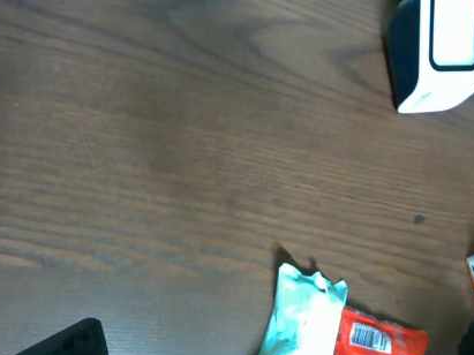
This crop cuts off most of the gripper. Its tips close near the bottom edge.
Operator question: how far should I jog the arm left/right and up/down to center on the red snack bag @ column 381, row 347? The offset is 9.9 centimeters to the right and 21.1 centimeters down.
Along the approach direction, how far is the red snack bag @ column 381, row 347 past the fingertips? Close to 19.7 centimeters.
